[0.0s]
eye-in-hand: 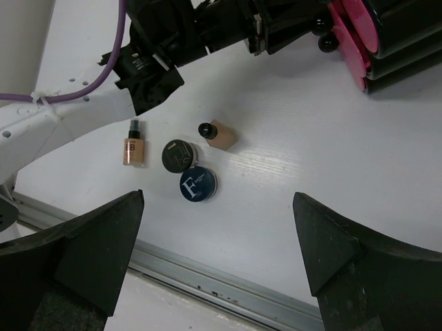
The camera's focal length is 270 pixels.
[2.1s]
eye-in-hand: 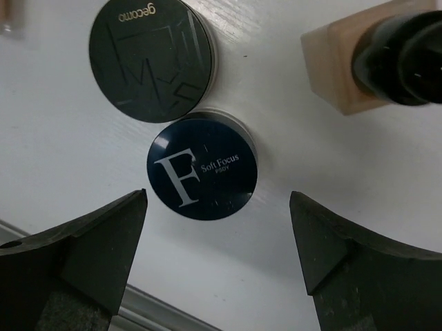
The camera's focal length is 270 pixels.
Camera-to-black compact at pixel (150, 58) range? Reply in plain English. The black compact at pixel (150, 58) sits about 12.9 cm away.
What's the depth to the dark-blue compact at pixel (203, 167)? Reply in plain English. I'd estimate 14.6 cm.
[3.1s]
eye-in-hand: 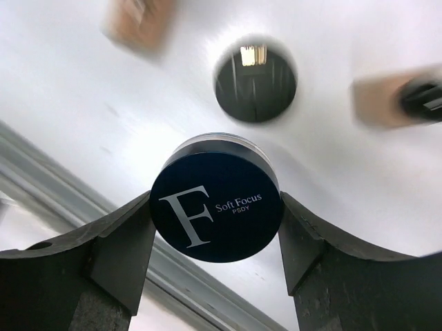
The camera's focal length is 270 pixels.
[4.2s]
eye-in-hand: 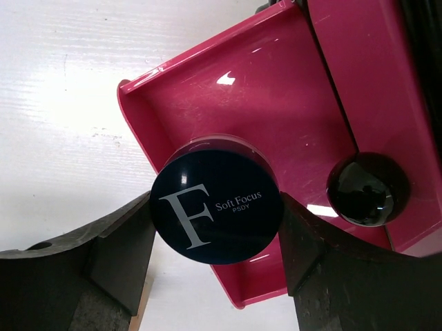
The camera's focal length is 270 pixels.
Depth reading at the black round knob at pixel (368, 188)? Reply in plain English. 10.5 cm or so.
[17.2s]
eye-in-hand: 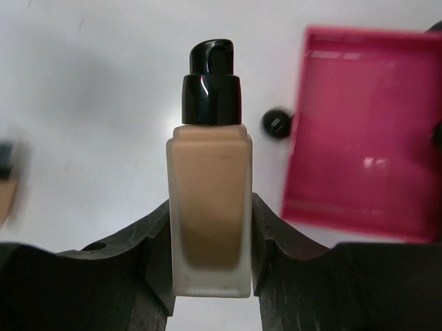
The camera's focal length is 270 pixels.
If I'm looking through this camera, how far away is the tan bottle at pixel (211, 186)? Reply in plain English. Somewhere near 10.3 cm.
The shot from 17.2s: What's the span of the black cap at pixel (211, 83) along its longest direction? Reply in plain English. Around 3.3 cm, longest side.
